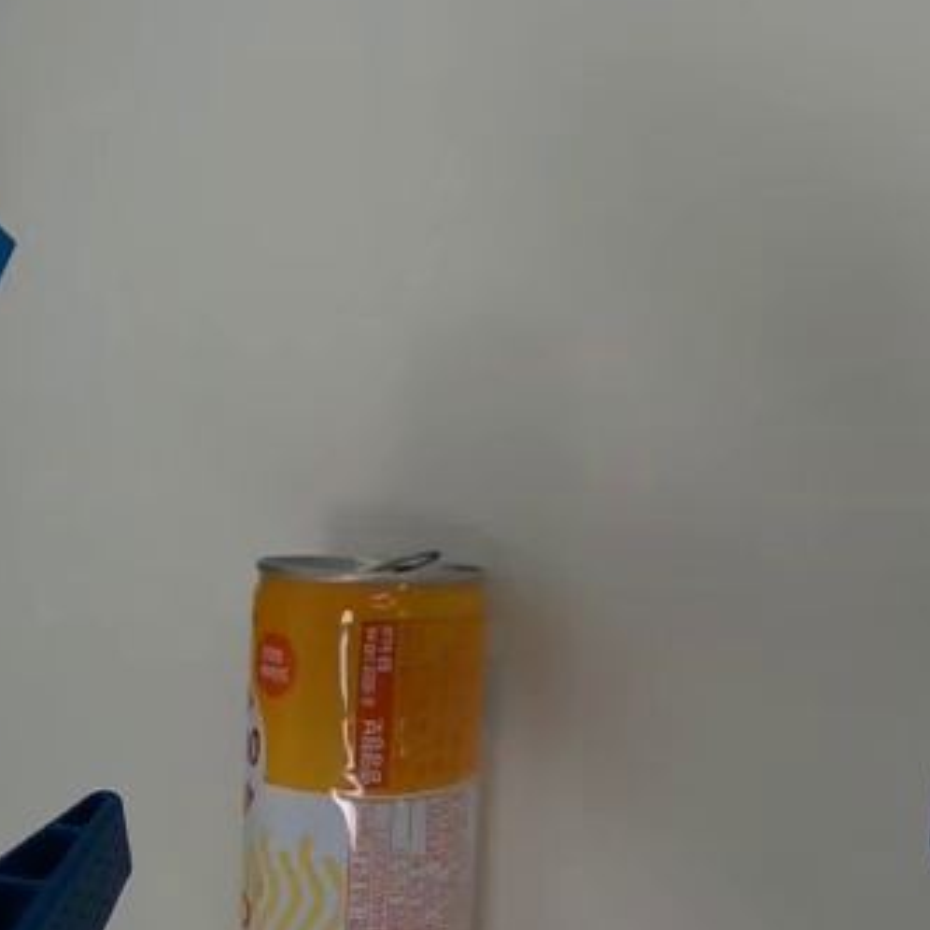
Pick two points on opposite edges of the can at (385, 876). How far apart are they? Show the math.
Real span ~ 4.9 cm
Edges: (246, 870), (472, 881)
Apparent span = sqrt((472 - 246)**2 + (881 - 870)**2) = 226 px
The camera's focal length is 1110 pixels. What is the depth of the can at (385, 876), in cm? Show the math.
Distance = focal length * real span / apparent span = 1110 * 4.9 / 226 = 24.1 cm
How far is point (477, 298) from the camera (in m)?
0.269
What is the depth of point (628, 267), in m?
0.250
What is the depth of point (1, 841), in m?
0.350
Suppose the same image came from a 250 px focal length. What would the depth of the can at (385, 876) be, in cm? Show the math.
Distance = focal length * real span / apparent span = 250 * 4.9 / 226 = 5.4 cm
